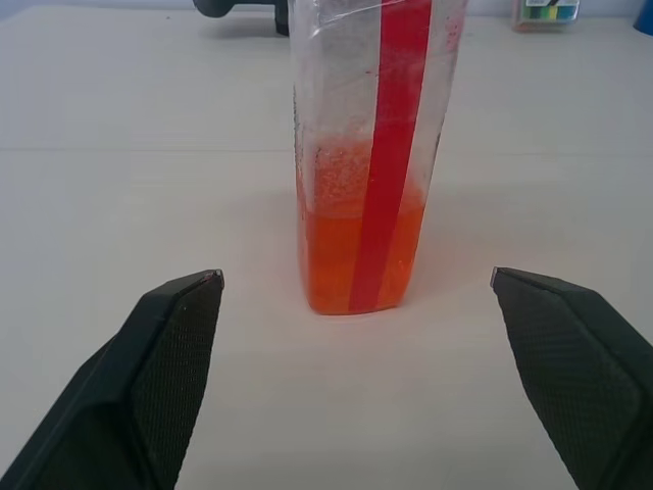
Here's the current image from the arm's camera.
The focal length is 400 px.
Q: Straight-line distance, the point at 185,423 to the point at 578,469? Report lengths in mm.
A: Roughly 71 mm.
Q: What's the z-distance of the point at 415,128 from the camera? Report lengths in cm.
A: Roughly 12.5 cm.
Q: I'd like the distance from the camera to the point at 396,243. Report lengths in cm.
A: Roughly 14.9 cm.
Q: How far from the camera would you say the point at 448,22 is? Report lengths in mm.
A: Roughly 108 mm.
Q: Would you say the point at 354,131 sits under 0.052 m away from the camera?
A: No.
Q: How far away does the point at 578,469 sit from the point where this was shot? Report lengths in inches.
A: Roughly 2.7 in.
